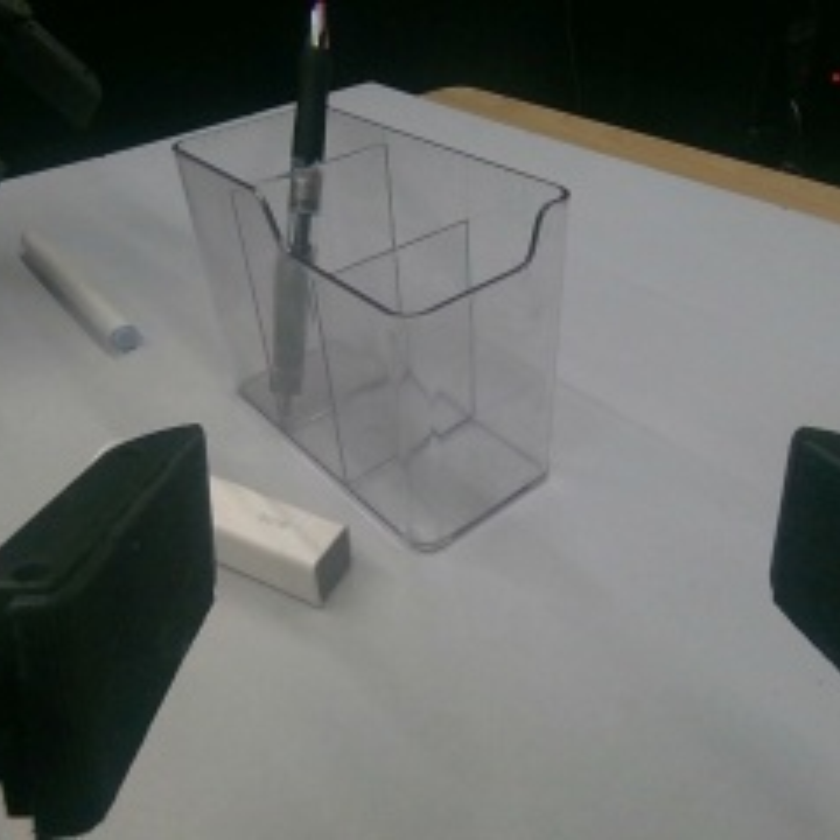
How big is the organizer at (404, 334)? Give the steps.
Real size ~ 12.4 cm
Edges: (349, 486), (376, 123)
Size in pixels = sqrt((376 - 349)**2 + (486 - 123)**2) = 364 px
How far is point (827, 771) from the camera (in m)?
0.177
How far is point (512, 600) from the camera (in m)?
0.223
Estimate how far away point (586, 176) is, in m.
0.477
